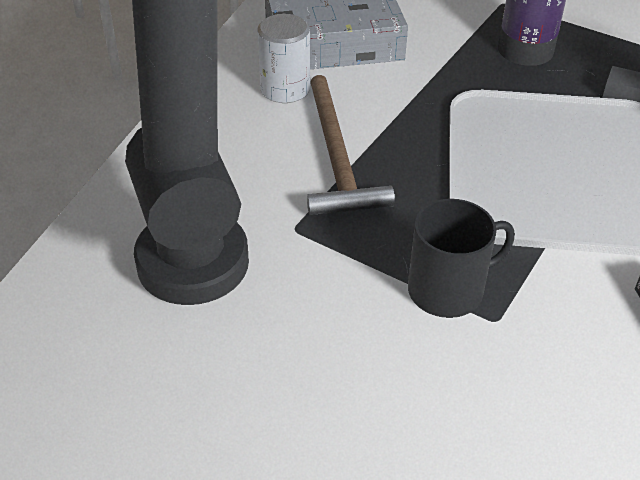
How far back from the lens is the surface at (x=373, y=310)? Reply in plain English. The camera is 1.03 metres from the surface at (x=373, y=310).
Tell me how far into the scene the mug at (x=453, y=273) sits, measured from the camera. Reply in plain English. Its depth is about 0.97 metres.
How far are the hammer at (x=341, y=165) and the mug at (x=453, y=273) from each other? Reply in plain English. Estimated: 0.27 metres.
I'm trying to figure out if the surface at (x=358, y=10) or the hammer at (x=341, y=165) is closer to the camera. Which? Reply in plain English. The nearer one is the hammer at (x=341, y=165).
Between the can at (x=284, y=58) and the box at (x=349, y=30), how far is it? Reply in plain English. ~0.14 metres
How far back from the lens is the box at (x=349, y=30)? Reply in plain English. The depth is 1.33 metres.
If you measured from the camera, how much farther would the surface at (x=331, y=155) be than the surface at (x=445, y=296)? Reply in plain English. About 0.20 metres.
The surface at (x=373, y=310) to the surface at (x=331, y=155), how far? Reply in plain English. Roughly 0.26 metres in a straight line.
